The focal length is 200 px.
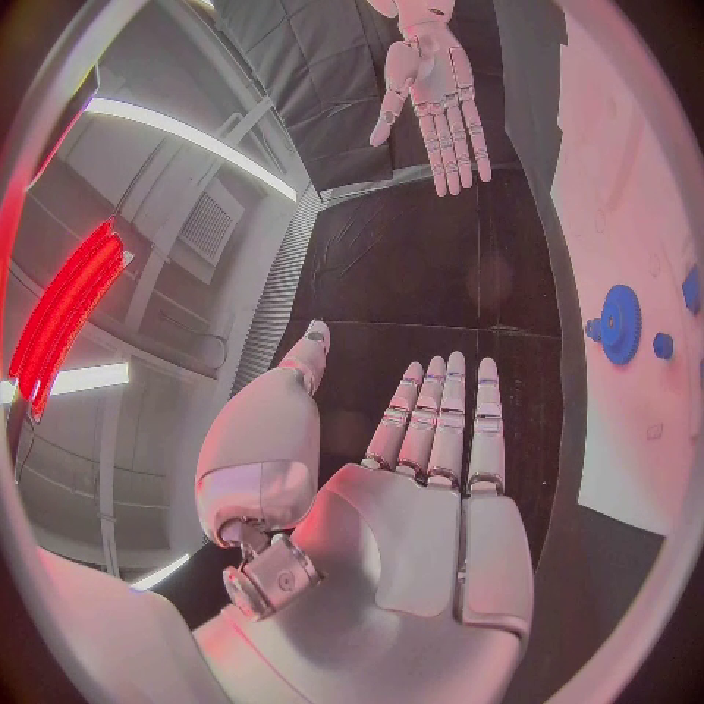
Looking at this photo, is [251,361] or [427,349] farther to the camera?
[251,361]

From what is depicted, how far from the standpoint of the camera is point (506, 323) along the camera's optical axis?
594 millimetres

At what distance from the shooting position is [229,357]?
51.47 inches

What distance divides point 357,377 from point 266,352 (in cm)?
64.0

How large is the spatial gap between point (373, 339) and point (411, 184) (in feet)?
2.687

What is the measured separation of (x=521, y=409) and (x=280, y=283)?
138.4 centimetres

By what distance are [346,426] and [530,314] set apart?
769 millimetres

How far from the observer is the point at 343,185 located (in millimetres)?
1196

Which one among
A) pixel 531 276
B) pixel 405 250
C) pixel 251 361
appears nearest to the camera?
pixel 531 276

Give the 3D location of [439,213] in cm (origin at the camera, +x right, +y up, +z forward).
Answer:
(41.1, 55.6, 84.6)

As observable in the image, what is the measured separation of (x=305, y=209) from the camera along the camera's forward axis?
4.726 feet

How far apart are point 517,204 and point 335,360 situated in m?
1.055

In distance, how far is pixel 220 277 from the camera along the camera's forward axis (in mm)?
1471

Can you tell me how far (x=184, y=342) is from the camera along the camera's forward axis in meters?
1.280

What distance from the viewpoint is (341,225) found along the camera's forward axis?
45.36 inches

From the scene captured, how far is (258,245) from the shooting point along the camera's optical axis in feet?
5.188

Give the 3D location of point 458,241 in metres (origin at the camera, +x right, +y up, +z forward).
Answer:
(0.450, 0.397, 0.761)

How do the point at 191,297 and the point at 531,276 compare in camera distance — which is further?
the point at 191,297

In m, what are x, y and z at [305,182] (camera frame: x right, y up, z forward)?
(-0.495, 1.354, 1.665)

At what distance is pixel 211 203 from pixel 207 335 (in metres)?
0.923

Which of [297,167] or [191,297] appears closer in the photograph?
[191,297]

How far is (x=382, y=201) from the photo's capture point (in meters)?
1.054

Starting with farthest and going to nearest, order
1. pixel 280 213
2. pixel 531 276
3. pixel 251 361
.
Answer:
pixel 280 213 → pixel 251 361 → pixel 531 276
